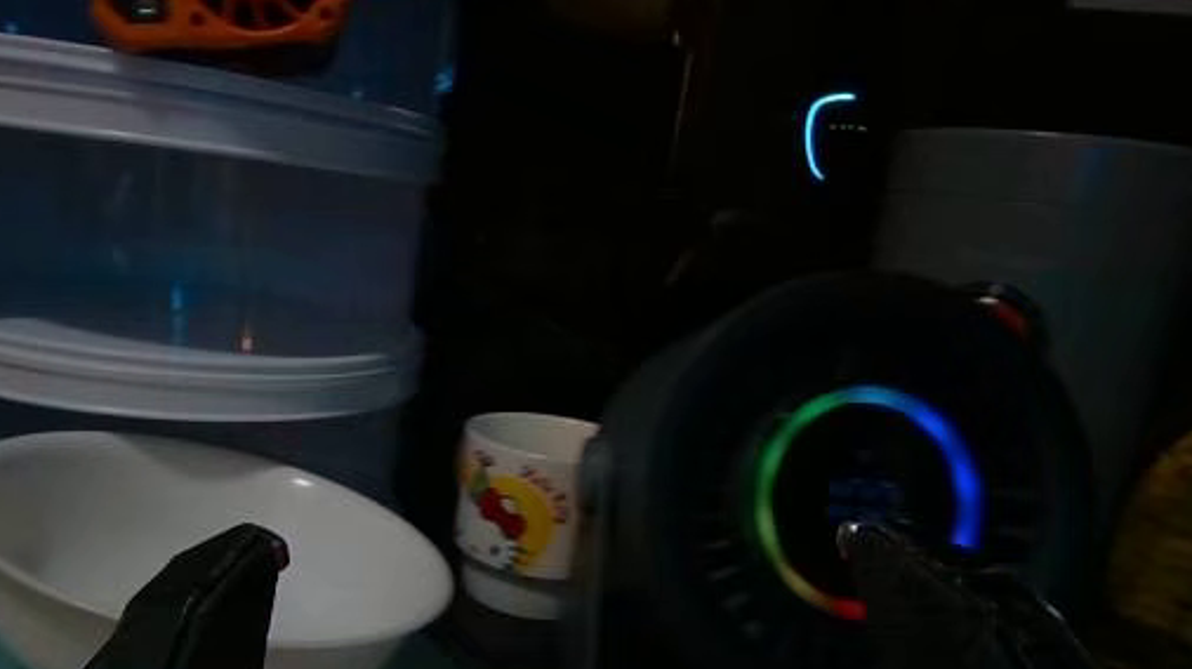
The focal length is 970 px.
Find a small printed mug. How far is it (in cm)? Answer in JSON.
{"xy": [519, 455], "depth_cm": 43.8}
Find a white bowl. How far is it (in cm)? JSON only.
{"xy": [69, 519], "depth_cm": 32.8}
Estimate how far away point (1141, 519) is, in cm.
47.3
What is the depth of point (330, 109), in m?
0.373
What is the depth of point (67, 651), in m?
0.246
